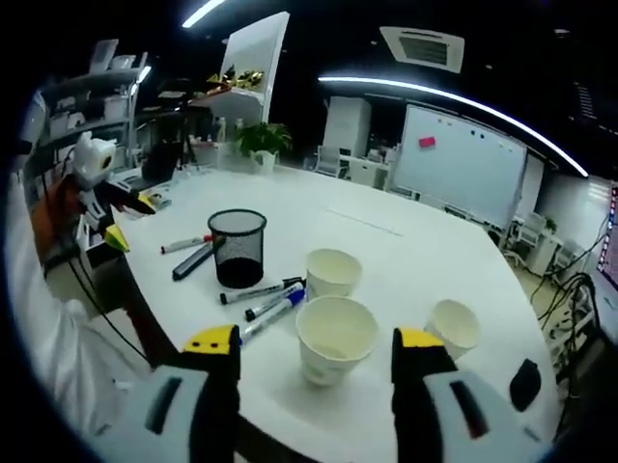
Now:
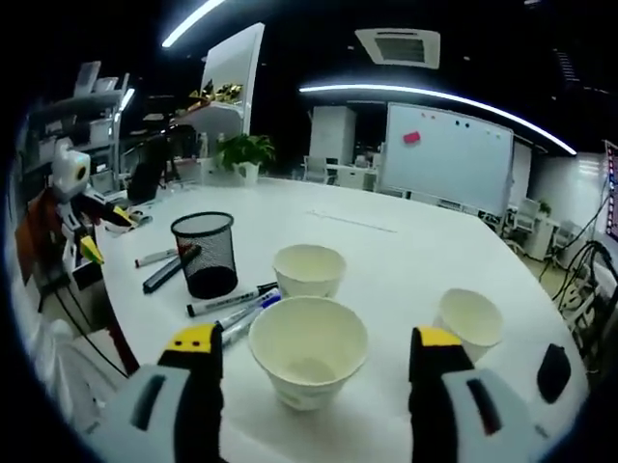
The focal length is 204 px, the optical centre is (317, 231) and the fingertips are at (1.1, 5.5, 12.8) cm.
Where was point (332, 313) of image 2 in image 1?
[352, 310]
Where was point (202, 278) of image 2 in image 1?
[230, 267]
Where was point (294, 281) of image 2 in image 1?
[322, 281]
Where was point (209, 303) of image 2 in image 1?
[240, 293]
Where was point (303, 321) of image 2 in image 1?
[330, 315]
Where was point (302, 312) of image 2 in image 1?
[331, 307]
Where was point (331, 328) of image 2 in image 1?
[350, 321]
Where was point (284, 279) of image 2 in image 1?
[313, 278]
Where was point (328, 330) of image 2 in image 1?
[347, 322]
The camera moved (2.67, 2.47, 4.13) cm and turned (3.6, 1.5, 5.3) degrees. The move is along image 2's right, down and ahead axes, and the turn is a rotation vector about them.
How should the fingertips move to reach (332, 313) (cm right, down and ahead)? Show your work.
Match in image 1: (352, 310)
Lens distortion: too large to triangulate
Depth ≈ 14.2 cm
Right of the camera ≈ 1.1 cm
Down from the camera ≈ 6.1 cm
Offset = (right, down, depth) − fingertips = (1.1, 6.1, 14.2) − (1.1, 5.5, 12.8) = (0.0, 0.6, 1.4) cm
Between the fingers? maybe
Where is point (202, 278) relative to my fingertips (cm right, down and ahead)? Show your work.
Match in image 1: (230, 267)
Lens distortion: too large to triangulate
Depth ≈ 22.5 cm
Right of the camera ≈ -14.7 cm
Down from the camera ≈ 5.9 cm
Offset = (right, down, depth) − fingertips = (-14.7, 5.9, 22.5) − (1.1, 5.5, 12.8) = (-15.8, 0.4, 9.7) cm
Between the fingers? no
